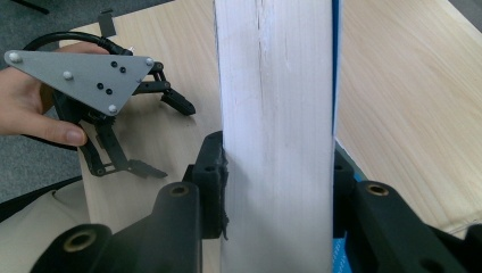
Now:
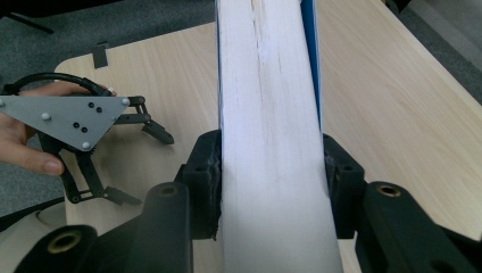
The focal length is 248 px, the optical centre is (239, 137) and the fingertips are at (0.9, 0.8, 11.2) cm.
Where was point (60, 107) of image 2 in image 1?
[82, 66]
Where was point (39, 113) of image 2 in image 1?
[60, 71]
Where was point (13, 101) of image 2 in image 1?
[31, 57]
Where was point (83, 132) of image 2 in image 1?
[108, 94]
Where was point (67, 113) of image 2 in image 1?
[90, 72]
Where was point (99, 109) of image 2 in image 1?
[123, 69]
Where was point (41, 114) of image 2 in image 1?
[63, 72]
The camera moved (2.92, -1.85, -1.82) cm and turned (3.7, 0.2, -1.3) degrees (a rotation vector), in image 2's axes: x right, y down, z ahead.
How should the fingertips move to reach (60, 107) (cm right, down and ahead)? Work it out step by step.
In image 1: (82, 66)
Lens distortion: small
Corrected for the turn = (82, 66) rotated by (-3.7, -0.2, 1.3) degrees = (85, 79)
Disparity in y = 79 - 107 = -28 px
Pixels from centre = 79 - 137 = -58 px
Depth = (focal length * move down - pixels from centre * move ahead) / disparity = (248 * (-1.85) - (-58) * (-1.82)) / (-28) = (-458.8 - 105.56) / (-28) = -564.36 / (-28) = 20.2 cm
Right of the camera ~ -14.8 cm
Down from the camera ~ -2.4 cm
Offset = (right, down, depth) - fingertips = (-14.8, -2.4, 20.2) - (0.9, 0.8, 11.2) = (-15.7, -3.2, 9.0) cm
Would the fingertips close on that exact spot? no
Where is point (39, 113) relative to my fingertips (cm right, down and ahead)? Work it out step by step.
In image 1: (60, 71)
Lens distortion: small
Corrected for the turn = (60, 71) rotated by (-3.7, -0.2, 1.3) degrees = (63, 84)
Disparity in y = 84 - 113 = -29 px
Pixels from centre = 84 - 137 = -53 px
Depth = (focal length * move down - pixels from centre * move ahead) / disparity = (248 * (-1.85) - (-53) * (-1.82)) / (-29) = (-458.8 - 96.46) / (-29) = -555.26 / (-29) = 19.1 cm
Right of the camera ~ -15.7 cm
Down from the camera ~ -1.9 cm
Offset = (right, down, depth) - fingertips = (-15.7, -1.9, 19.1) - (0.9, 0.8, 11.2) = (-16.6, -2.7, 7.9) cm
Would the fingertips close on that exact spot? no
